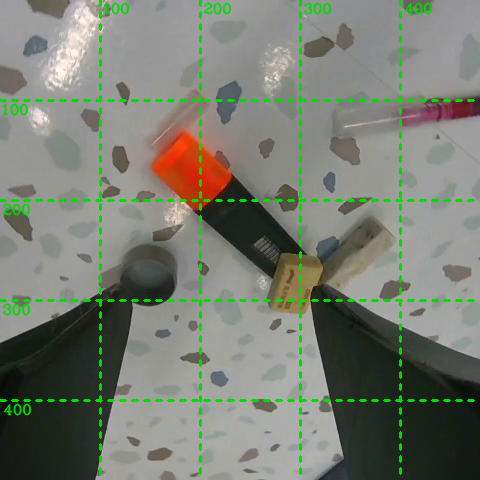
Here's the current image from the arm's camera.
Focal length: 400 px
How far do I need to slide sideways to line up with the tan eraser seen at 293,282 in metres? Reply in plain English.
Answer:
0.04 m right, roughly.
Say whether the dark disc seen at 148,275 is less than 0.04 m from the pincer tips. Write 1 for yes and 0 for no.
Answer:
0
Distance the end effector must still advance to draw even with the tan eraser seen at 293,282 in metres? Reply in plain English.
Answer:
I'd say 0.04 m.
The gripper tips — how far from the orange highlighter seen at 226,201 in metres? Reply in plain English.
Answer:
0.06 m from the fingertips.
